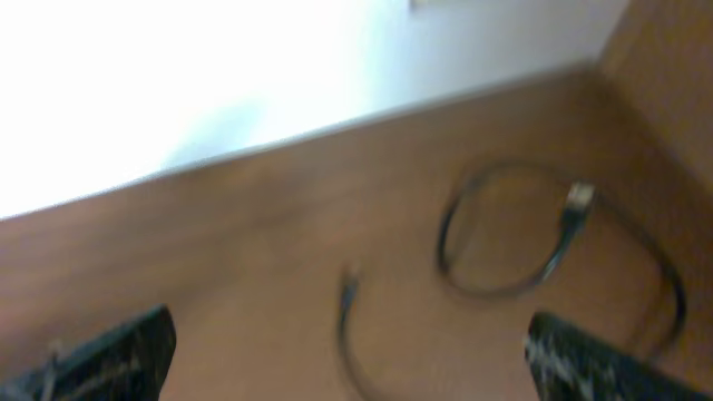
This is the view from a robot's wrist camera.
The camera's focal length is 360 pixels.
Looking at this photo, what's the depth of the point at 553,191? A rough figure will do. Around 15 inches
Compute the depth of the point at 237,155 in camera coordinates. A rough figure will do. Around 18 inches
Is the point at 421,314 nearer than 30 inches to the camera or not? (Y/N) Y
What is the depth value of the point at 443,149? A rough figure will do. Around 17 inches
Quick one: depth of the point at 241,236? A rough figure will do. Around 15 inches
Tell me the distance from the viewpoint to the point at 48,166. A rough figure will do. Around 15 inches
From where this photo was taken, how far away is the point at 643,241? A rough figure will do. Around 13 inches
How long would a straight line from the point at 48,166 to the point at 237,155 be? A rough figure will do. Around 8 inches
